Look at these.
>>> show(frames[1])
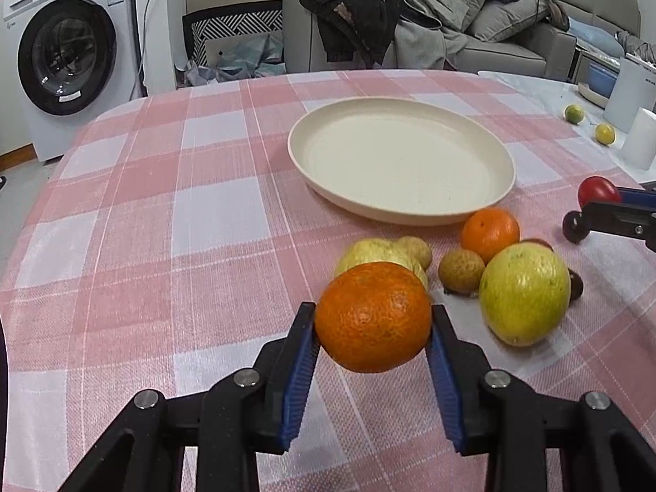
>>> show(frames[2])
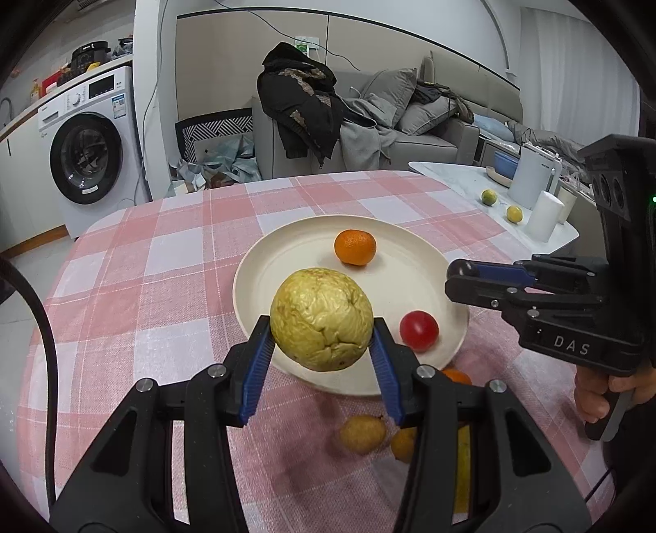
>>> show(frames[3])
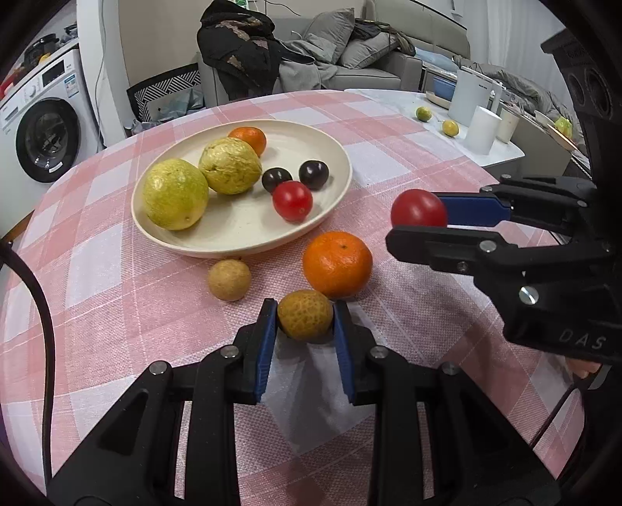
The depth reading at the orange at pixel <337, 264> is 123 millimeters.
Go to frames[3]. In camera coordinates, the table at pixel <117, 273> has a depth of 146 millimeters.
